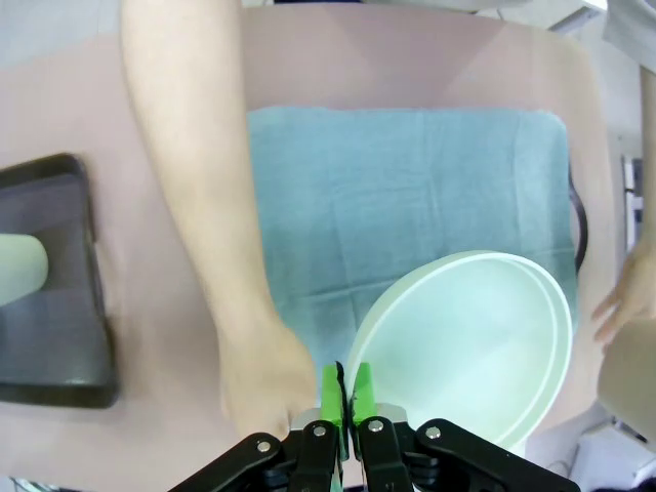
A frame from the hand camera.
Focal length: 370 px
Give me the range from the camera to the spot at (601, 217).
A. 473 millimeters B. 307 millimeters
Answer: A.
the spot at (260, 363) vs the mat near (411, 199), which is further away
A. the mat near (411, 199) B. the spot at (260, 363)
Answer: A.
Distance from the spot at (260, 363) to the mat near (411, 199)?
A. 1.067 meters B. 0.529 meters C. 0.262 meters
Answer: C.
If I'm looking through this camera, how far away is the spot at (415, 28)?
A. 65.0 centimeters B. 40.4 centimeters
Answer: B.
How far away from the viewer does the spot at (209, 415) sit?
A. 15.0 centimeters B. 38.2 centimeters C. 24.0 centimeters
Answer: B.
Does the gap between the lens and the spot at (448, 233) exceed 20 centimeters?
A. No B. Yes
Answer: B.
